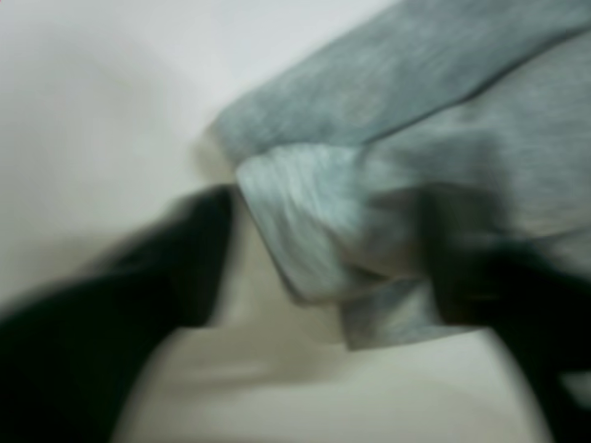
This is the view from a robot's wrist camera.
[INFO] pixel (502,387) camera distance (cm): 16.0
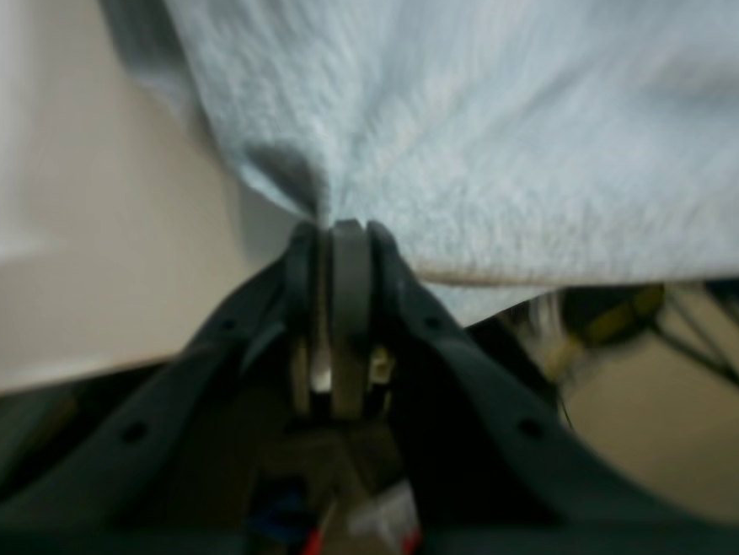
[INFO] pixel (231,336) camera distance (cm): 8.2
